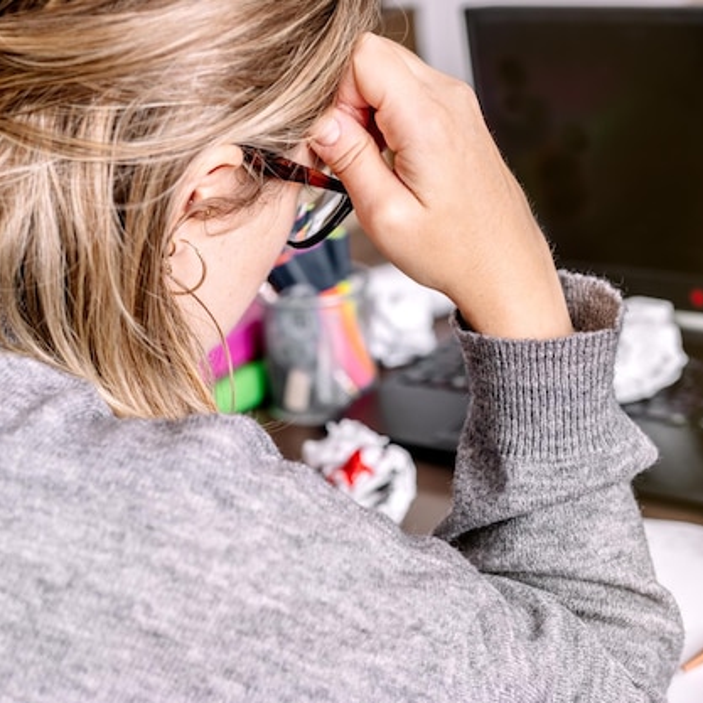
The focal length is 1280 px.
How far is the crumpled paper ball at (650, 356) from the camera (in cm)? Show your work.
Edge pixels: (644, 296), (629, 404)
True size: about 10.4 cm
Size in the image = sqrt((644 - 629)^2 + (404 - 296)^2) = 109 px
Depth = focal length * true size / size in the image = 1280 * 10.4 / 109 = 122.1 cm
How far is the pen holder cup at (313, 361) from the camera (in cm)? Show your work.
Edge pixels: (304, 285), (304, 424)
True size: about 13.6 cm
Size in the image = 424 - 285 = 139 px
Depth = focal length * true size / size in the image = 1280 * 13.6 / 139 = 125.2 cm
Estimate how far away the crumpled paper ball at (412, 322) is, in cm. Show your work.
Edge pixels: (390, 264), (390, 368)
True size: about 11.0 cm
Size in the image = 368 - 264 = 104 px
Depth = focal length * true size / size in the image = 1280 * 11.0 / 104 = 135.4 cm
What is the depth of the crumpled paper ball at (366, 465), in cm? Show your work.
Edge pixels: (306, 440), (410, 508)
True size: about 10.4 cm
Size in the image = sqrt((410 - 306)^2 + (508 - 440)^2) = 124 px
Depth = focal length * true size / size in the image = 1280 * 10.4 / 124 = 107.4 cm
